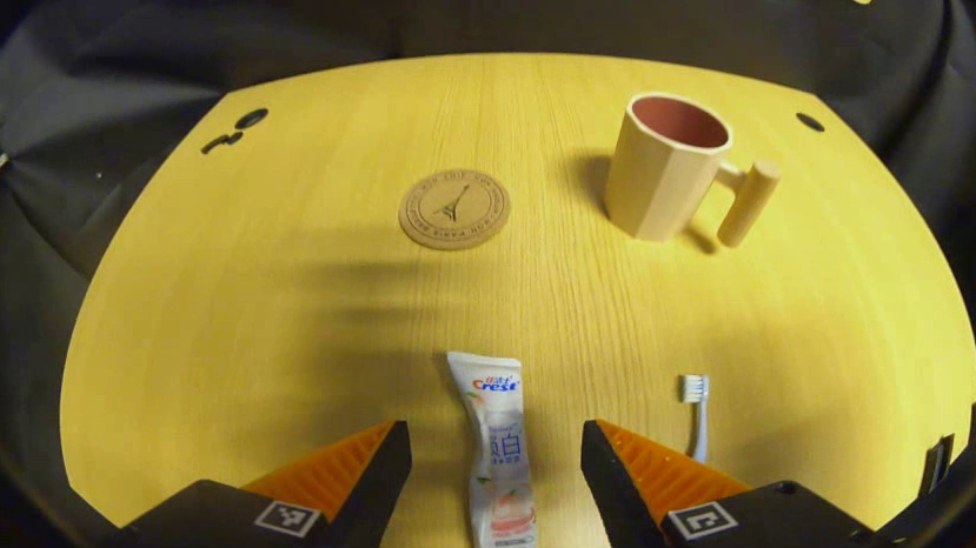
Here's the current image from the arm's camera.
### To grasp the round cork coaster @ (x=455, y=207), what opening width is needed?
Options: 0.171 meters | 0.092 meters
0.092 meters

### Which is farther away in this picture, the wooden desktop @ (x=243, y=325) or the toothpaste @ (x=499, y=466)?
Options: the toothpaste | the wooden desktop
the wooden desktop

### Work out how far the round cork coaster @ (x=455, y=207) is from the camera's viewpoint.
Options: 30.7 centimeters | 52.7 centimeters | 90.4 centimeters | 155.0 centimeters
30.7 centimeters

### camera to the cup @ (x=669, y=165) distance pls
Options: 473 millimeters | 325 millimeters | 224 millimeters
224 millimeters

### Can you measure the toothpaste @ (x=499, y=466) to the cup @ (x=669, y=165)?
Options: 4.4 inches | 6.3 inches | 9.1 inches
9.1 inches

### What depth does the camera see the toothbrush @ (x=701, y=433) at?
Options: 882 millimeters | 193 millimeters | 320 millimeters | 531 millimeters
193 millimeters

